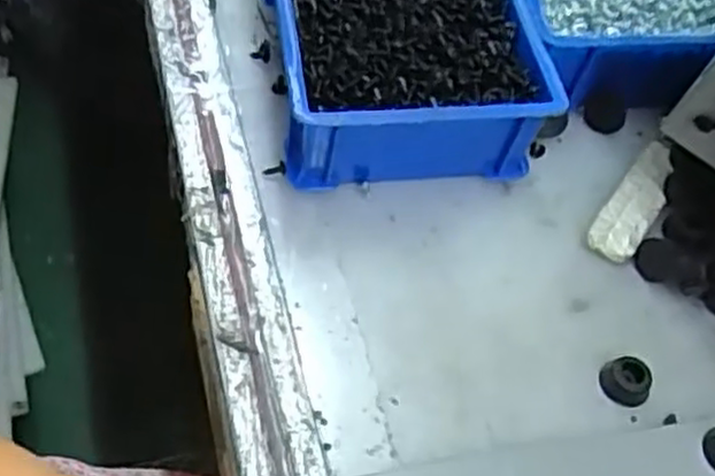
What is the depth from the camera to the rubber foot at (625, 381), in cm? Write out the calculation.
Edges: (598, 381), (653, 381)
Actual size parallel to the image plane: about 2.7 cm
Size in the image = 653 - 598 = 55 px
Focal length: about 790 px
Depth = focal length * actual size / size in the image = 790 * 2.7 / 55 = 38.8 cm
